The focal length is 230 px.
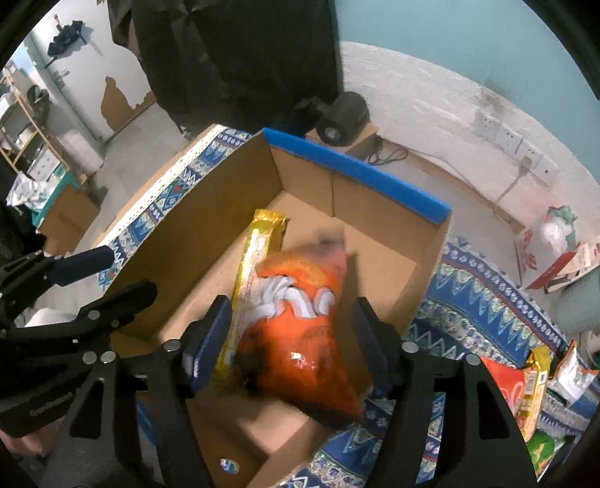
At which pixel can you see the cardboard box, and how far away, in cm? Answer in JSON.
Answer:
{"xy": [210, 225], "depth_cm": 26.3}

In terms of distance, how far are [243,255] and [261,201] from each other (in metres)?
0.089

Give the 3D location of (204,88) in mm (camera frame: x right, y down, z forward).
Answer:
(-219, -396, 466)

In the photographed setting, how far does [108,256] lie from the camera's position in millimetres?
135

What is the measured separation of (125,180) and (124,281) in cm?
136.0

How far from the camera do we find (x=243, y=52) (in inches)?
16.12

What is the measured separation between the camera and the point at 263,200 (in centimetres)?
31.7

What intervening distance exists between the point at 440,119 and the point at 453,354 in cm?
72.6

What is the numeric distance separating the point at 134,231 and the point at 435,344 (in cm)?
49.1

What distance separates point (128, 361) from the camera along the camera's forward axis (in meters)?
0.061

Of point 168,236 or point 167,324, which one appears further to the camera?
point 167,324

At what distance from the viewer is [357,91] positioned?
2.342 ft

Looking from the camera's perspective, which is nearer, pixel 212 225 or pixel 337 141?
pixel 212 225

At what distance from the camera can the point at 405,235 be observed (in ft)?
0.734

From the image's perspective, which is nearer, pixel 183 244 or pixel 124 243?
pixel 183 244

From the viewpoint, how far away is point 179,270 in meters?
0.253

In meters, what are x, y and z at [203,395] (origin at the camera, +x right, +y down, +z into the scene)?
(-0.103, 0.180, 0.215)

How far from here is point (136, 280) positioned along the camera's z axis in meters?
0.204
